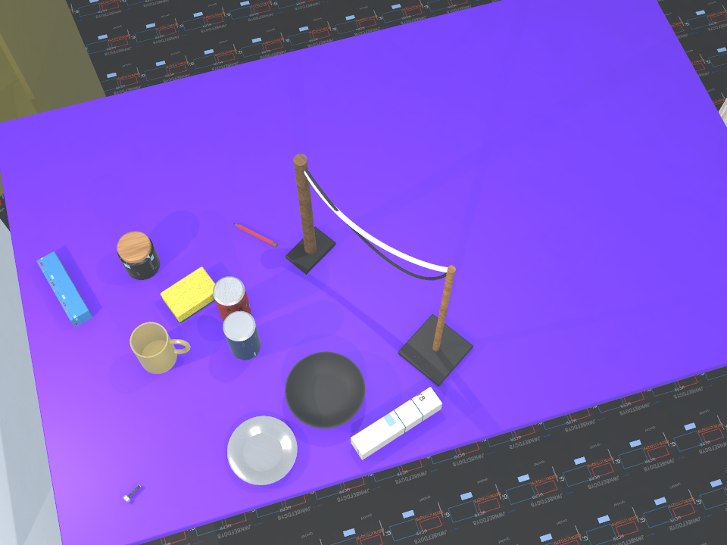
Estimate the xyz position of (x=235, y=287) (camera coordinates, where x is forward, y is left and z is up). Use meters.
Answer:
(1.945, 0.262, -0.030)

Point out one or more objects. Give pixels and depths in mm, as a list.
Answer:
- sponge [189, 294]: 2029 mm
- mug [153, 344]: 2018 mm

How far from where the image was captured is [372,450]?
189.9 cm

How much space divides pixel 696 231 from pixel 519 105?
0.506 m

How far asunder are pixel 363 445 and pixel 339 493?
33.56 inches

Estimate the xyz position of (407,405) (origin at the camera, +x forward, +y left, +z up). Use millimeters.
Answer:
(1920, -90, -270)

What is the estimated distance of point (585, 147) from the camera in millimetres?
2229

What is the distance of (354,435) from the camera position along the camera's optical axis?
1894 mm

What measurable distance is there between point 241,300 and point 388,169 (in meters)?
0.502

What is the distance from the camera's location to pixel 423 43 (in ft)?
7.733

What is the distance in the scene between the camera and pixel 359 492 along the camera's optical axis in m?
2.688

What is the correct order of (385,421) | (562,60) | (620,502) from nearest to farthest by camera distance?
(385,421) < (562,60) < (620,502)

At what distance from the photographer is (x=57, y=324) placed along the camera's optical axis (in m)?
2.042

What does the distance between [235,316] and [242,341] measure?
2.09 inches

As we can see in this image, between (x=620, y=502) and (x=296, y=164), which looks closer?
(x=296, y=164)

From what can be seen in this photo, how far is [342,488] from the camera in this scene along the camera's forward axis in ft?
8.834

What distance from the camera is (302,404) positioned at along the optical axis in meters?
1.956

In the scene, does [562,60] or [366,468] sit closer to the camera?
[366,468]
